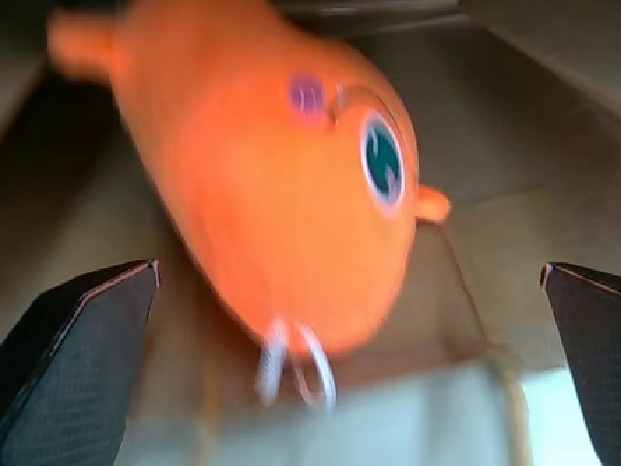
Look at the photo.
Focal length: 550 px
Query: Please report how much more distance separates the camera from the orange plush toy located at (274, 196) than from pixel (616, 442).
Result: Roughly 1.5 inches.
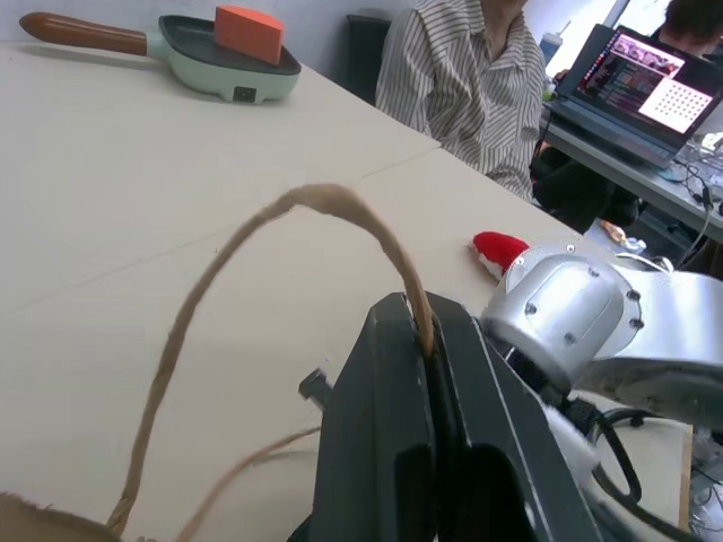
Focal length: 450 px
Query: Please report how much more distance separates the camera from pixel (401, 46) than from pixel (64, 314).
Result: Roughly 25.5 inches.
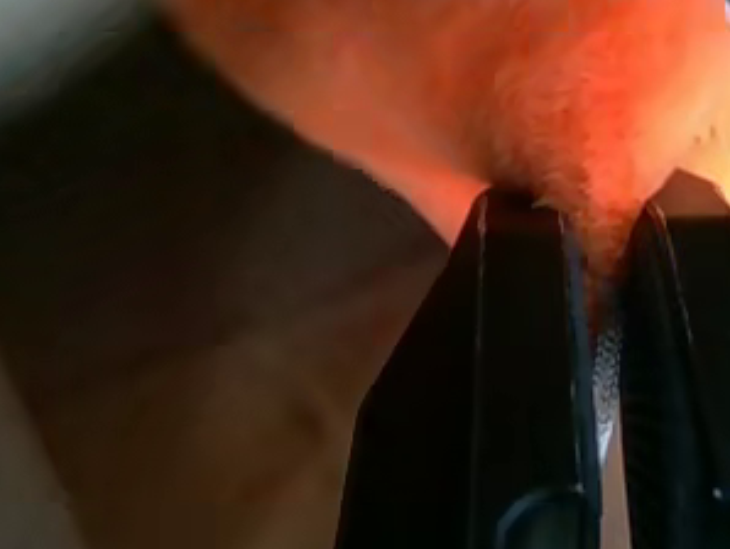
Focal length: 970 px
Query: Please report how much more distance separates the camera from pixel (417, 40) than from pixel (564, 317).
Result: Roughly 0.8 inches.
